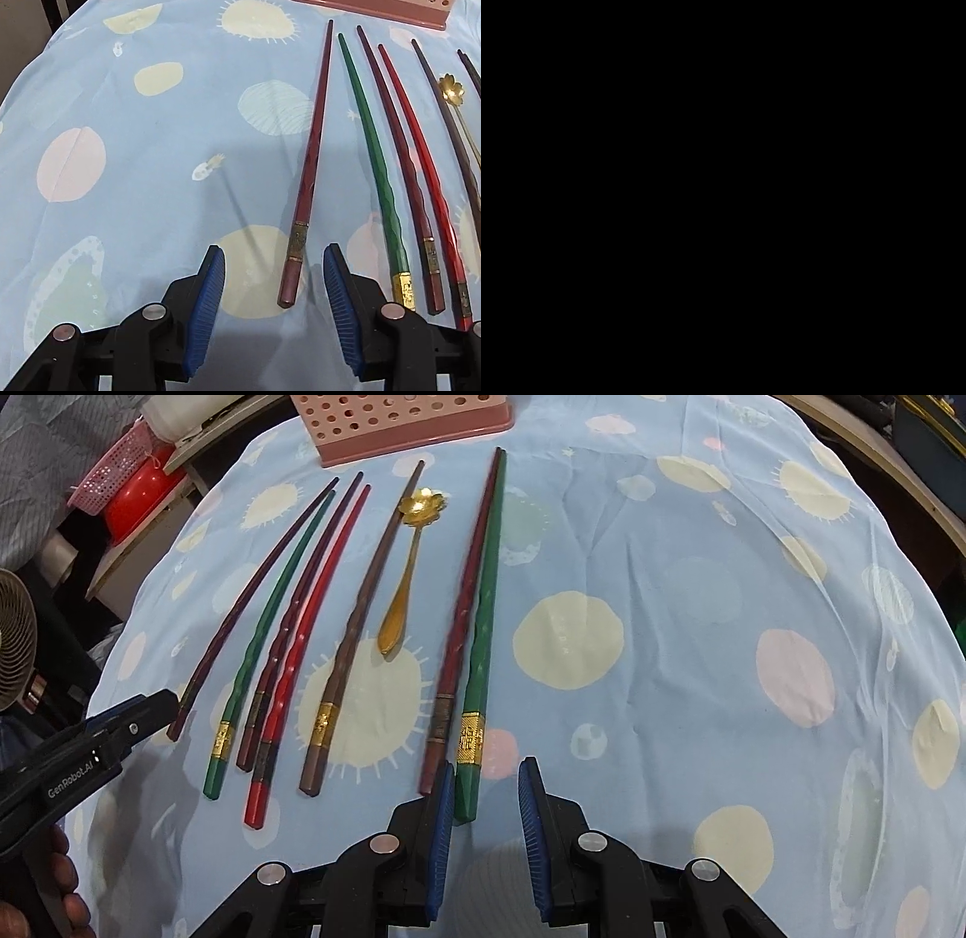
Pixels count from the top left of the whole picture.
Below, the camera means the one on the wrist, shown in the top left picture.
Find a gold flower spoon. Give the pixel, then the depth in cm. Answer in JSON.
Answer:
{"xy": [470, 144], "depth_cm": 18.1}

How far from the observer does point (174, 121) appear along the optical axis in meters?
0.177

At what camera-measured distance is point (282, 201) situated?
6.24 inches

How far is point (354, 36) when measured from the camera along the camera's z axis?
0.233 metres

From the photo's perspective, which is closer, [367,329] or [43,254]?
[367,329]

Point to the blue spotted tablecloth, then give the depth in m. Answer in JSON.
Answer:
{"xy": [118, 93], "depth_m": 0.186}

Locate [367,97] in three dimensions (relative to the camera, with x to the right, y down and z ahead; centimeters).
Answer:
(8.8, -6.8, 19.7)

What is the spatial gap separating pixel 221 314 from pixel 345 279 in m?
0.060

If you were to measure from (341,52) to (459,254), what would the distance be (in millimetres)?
174

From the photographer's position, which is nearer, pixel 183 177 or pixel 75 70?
pixel 183 177

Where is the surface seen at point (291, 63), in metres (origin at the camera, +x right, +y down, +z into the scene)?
(0.036, -0.095, 0.210)

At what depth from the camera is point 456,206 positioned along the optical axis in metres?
0.157

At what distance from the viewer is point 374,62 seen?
0.213m

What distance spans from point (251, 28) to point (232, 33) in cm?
1.7

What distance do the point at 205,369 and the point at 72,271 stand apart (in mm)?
75

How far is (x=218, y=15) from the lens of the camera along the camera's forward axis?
233 mm

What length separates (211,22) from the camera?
0.743ft

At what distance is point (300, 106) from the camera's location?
0.190m

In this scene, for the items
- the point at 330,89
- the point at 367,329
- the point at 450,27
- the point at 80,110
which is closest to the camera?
the point at 367,329
